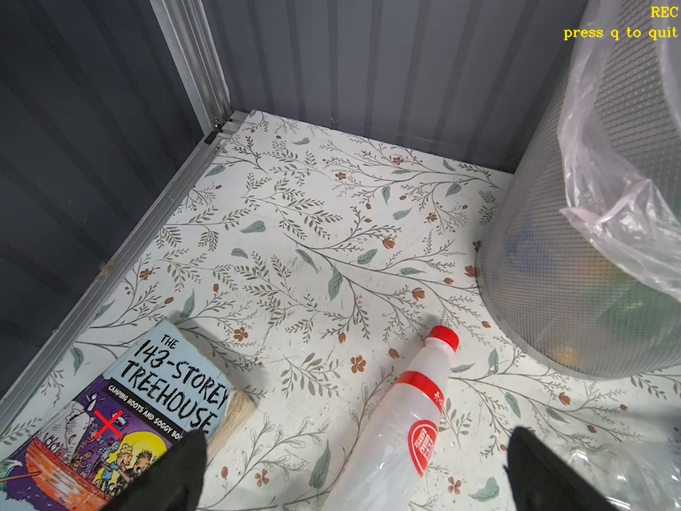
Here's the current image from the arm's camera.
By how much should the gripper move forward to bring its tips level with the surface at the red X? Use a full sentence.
To be level with the surface at the red X, the gripper must still advance 11.8 centimetres.

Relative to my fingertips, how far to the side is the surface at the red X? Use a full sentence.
With respect to the gripper tips, the lateral displacement of the surface at the red X is 20.6 centimetres left.

